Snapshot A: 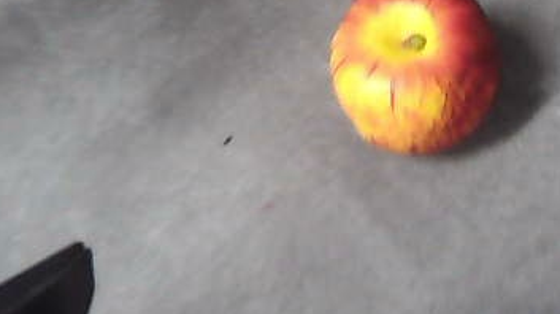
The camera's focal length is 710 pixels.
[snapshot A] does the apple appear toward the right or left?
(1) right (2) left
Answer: 1
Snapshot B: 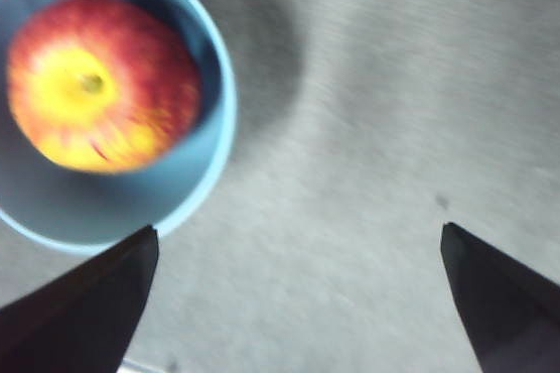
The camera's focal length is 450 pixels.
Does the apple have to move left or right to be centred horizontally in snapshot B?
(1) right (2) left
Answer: 1
